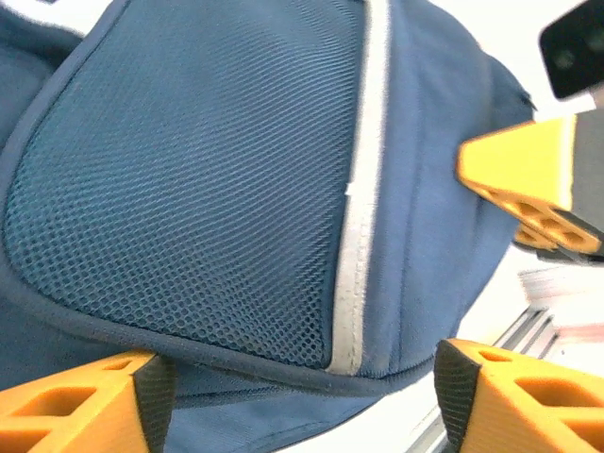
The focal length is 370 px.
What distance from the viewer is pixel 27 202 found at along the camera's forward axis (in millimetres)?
84

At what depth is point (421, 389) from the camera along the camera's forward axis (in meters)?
0.387

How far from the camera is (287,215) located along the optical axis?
0.106 meters

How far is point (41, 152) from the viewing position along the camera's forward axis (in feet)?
0.293

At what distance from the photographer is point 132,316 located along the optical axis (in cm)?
8.5

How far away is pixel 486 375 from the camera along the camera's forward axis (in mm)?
70

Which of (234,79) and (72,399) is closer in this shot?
(72,399)

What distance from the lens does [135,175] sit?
0.093 meters

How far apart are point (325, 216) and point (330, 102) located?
38 mm

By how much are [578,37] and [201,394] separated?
0.704 feet

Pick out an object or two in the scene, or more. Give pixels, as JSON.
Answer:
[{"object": "mesh panel", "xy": [207, 179]}]

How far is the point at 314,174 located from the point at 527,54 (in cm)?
64.0

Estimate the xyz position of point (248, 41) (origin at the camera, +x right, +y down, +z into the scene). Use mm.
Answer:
(-16, -59, 118)

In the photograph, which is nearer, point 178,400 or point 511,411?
point 511,411

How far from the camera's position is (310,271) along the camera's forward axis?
10.5cm

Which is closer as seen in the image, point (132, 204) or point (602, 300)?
point (132, 204)

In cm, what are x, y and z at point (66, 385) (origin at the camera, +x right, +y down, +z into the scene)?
(-4.5, 3.1, 7.1)

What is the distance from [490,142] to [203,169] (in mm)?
95
